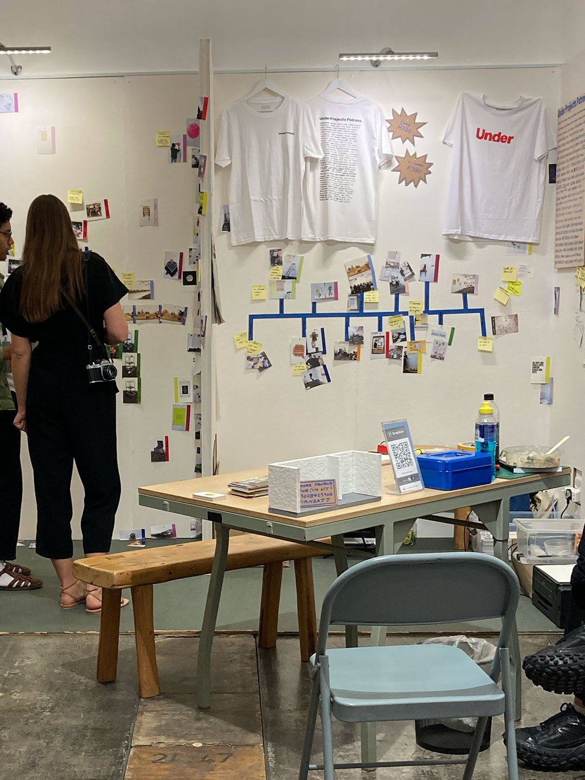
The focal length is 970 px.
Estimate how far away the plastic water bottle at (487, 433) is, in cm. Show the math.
Endpoints: (494, 401), (494, 473)
Real size ≈ 23.7 cm
Apparent size = 473 − 401 = 72 px
Depth = focal length × real size ÷ apparent size = 970 × 23.7 ÷ 72 = 319.3 cm
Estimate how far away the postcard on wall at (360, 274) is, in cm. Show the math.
Endpoints: (357, 257), (364, 292)
Real size ≈ 18.6 cm
Apparent size = √((364 − 357)² + (292 − 257)²) = 36 px
Depth = focal length × real size ÷ apparent size = 970 × 18.6 ÷ 36 = 501.2 cm
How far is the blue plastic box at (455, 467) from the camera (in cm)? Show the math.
Endpoints: (420, 474), (493, 462)
Real size ≈ 22.3 cm
Apparent size = √((493 − 420)² + (474 − 462)²) = 74 px
Depth = focal length × real size ÷ apparent size = 970 × 22.3 ÷ 74 = 292.3 cm
